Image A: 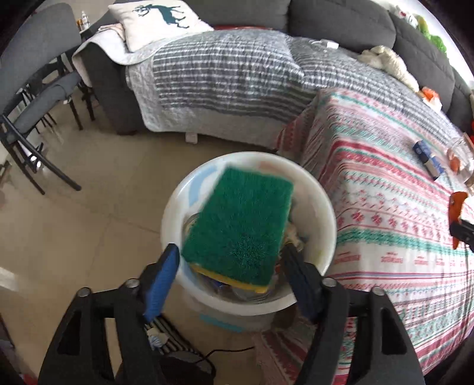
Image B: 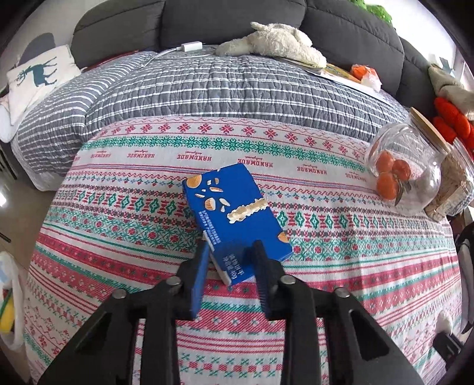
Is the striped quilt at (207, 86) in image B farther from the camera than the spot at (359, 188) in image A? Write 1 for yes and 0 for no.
1
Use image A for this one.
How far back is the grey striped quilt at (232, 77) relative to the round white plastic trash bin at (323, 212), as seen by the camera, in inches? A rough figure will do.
8 inches
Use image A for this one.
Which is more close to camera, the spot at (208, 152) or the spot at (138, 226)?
The spot at (138, 226)
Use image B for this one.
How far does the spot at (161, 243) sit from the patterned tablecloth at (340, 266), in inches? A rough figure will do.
7 inches
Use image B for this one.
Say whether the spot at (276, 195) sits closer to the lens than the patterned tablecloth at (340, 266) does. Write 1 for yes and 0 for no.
0
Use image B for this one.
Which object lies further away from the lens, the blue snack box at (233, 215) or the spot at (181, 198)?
The spot at (181, 198)
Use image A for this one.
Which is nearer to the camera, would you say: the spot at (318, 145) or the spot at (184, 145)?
The spot at (318, 145)
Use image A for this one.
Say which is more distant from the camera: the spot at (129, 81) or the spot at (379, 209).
The spot at (129, 81)
